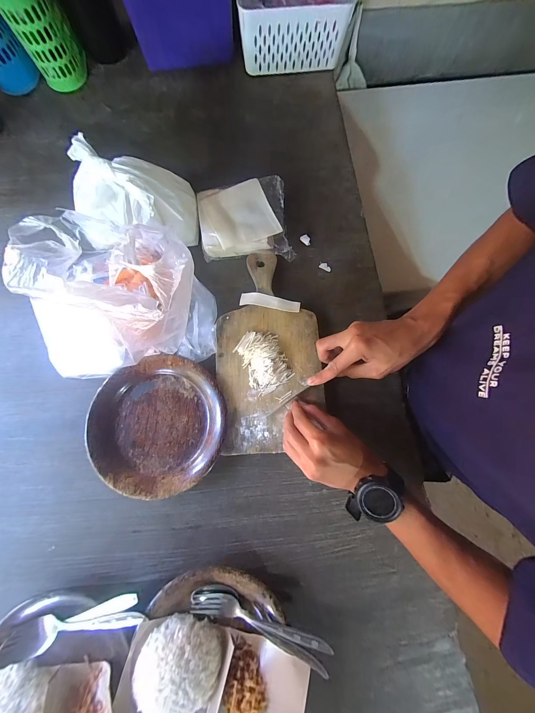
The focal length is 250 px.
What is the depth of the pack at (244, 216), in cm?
41.1
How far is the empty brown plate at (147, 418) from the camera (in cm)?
36.5
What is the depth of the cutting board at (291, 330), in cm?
38.2
